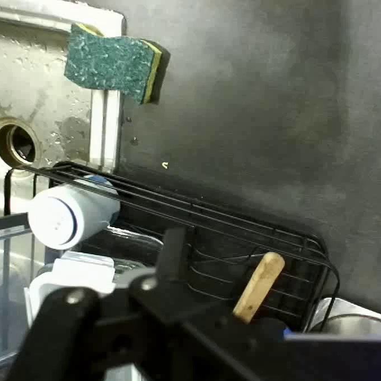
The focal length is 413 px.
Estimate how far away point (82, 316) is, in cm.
9.9
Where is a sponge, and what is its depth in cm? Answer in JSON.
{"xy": [111, 63], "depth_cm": 50.4}
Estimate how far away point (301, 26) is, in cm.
46.7
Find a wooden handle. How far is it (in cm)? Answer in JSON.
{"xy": [259, 286], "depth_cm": 50.4}
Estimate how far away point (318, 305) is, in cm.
54.7
